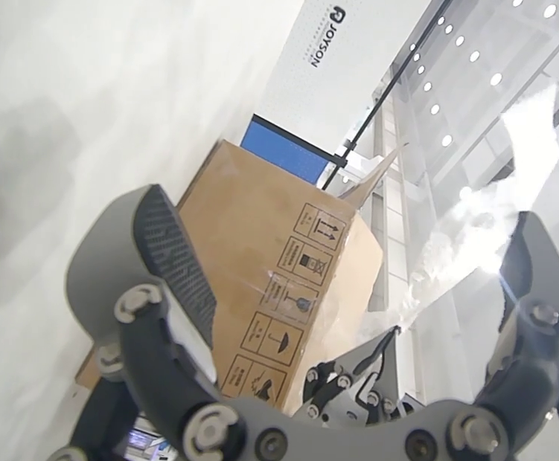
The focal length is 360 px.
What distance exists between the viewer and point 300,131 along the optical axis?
253.8 centimetres

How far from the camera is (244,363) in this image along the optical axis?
324 millimetres

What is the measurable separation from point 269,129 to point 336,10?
0.925 metres

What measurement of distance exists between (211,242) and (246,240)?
1.30 inches

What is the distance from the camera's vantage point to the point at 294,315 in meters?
0.340

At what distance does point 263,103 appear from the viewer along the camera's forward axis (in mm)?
2489

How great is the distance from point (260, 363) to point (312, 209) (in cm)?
15.5

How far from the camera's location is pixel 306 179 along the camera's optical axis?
277.6cm

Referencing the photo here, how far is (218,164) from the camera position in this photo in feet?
1.243

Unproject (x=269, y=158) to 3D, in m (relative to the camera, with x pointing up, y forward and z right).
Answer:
(0.556, 2.739, -0.078)

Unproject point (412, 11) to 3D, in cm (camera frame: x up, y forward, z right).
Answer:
(129.9, 188.4, 76.8)

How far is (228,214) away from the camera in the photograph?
14.34 inches

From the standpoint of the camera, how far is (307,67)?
7.381ft

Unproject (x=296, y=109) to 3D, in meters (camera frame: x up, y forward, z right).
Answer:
(0.847, 2.447, 0.115)

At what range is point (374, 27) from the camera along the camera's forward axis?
6.538ft
